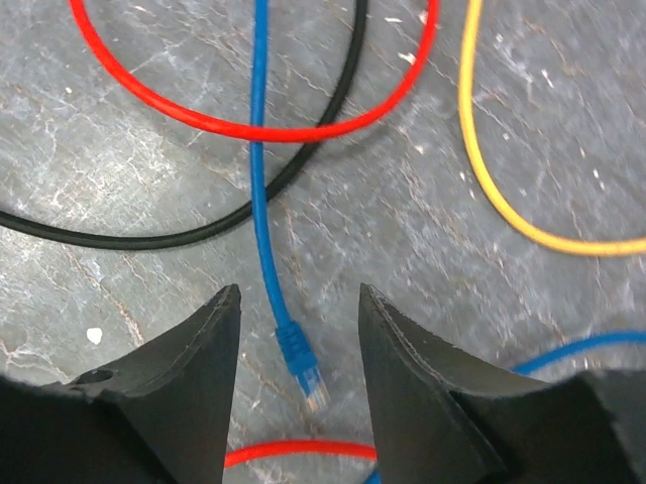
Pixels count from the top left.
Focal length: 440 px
<question>The spot at 257,194 vs the spot at 635,258: is the first one farther from the camera? True or false?</question>
<answer>false</answer>
<question>Find the distance between the spot at 352,253 and the camera. Measure in meters. Just the number.</question>
<answer>0.215</answer>
<question>Does the spot at 103,219 sit beyond the 0.5 m mark from the camera? True or false?</question>
<answer>false</answer>
<question>the depth at the spot at 258,213, in meters? Just the number.</question>
<answer>0.192</answer>
<question>From this vantage point, how far off is the spot at 72,209, in meters? Just the number.</question>
<answer>0.192</answer>
<question>Between the spot at 352,253 and the spot at 72,209, how far is it, in meters? Just the number.</question>
<answer>0.132</answer>
<question>how far away is the spot at 258,213 from the spot at 635,258
Measure in meters. Just the number.</question>
<answer>0.206</answer>
<question>The spot at 272,185 is how far from the camera, in meters? Just the number.</question>
<answer>0.205</answer>
